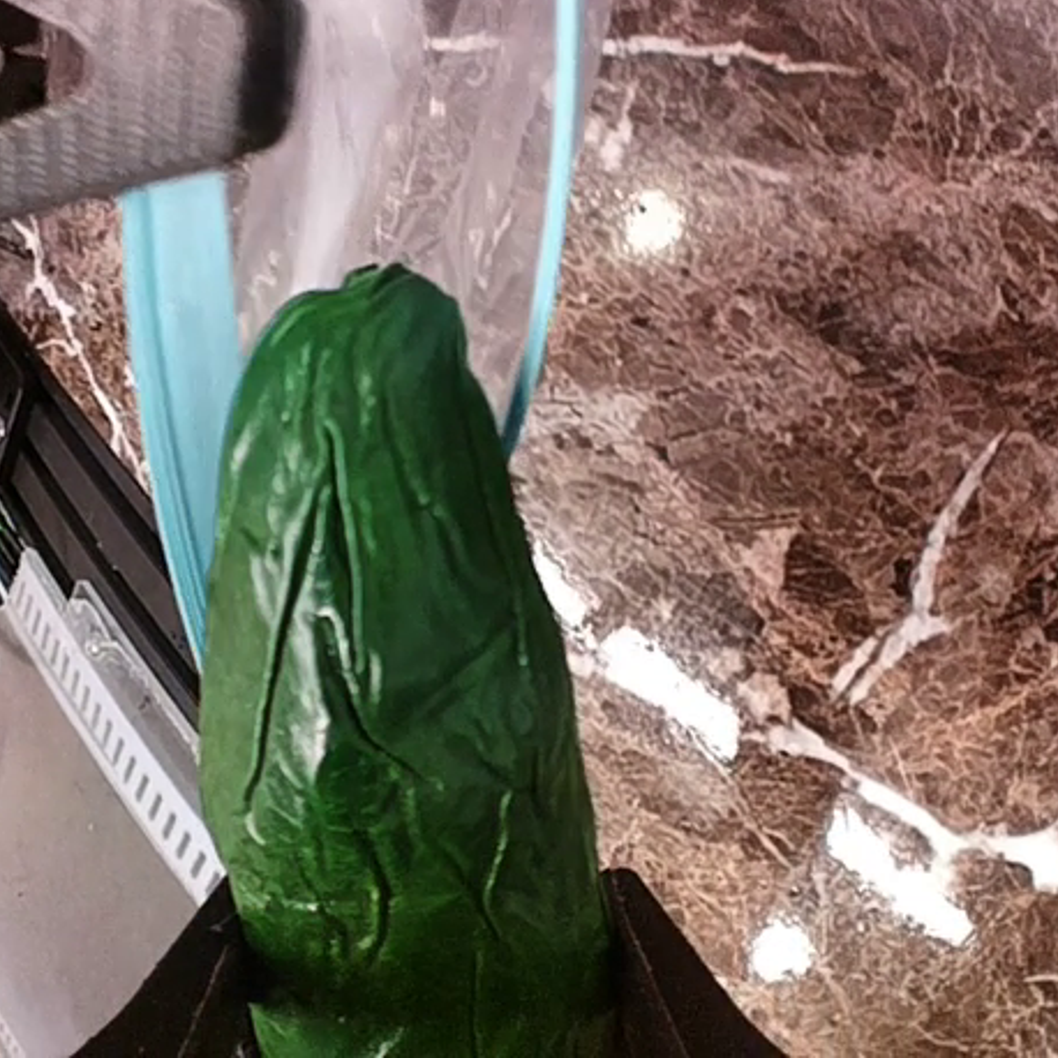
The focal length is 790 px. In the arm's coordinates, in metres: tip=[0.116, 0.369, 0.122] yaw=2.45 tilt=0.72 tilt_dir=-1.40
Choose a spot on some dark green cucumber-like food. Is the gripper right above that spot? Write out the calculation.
Dark green cucumber-like food: pixel (400, 814)
Spot straight below the gripper: (437, 906)
Gap right in the image ≈ 0.013 m, ignoring height (the point only appears left of the landing spot because of the viewpoint)
Gap up in the image ≈ 0.025 m
Image right, in the arm's axes = (cos(yaw), sin(yaw)) = (cos(2.45), sin(2.45)) = (-0.770, 0.638)
Image up, in the arm's axes = (-sin(yaw), cos(yaw)) = (-0.638, -0.770)
Move = gap right × image right + gap up × image up = 0.013 × (-0.770, 0.638) + 0.025 × (-0.638, -0.770) = (-0.026, -0.011) m
New position = tip + move = (0.116, 0.369) + (-0.026, -0.011) = (0.090, 0.358) m
Distance to move = √((-0.026)² + (-0.011)²) = 0.028 m
Lined up (within 0.02 m)? 0.028 ≥ 0.02, so no
